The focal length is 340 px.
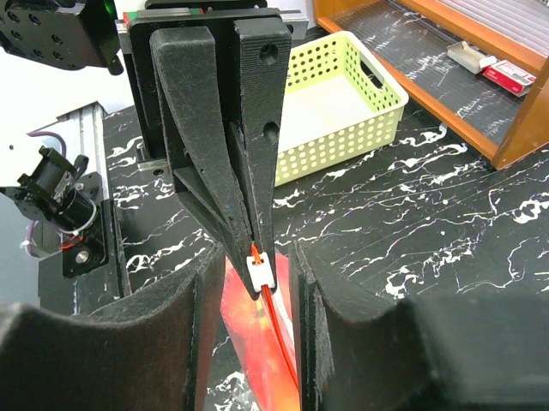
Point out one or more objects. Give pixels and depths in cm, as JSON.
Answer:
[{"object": "slider", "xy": [262, 271], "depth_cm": 16.0}]

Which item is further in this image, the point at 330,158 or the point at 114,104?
the point at 114,104

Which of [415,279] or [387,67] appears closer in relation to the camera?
[415,279]

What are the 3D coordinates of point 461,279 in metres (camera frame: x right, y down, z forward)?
(0.220, 0.084, 0.397)

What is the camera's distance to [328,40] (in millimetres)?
566

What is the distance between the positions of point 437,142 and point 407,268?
0.705 ft

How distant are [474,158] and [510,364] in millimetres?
531

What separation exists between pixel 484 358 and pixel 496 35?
472 mm

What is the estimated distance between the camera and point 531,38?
374 mm

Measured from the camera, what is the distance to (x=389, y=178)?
0.491m

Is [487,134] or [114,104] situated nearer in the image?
[487,134]

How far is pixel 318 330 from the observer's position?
0.260ft

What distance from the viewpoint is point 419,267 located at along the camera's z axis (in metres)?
0.414

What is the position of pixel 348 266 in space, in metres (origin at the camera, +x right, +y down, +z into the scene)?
(0.094, 0.074, 0.431)

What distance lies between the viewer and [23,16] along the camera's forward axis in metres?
0.191

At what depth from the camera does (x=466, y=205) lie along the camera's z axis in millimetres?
446

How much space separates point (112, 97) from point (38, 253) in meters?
0.368

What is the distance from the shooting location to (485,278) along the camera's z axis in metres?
0.392
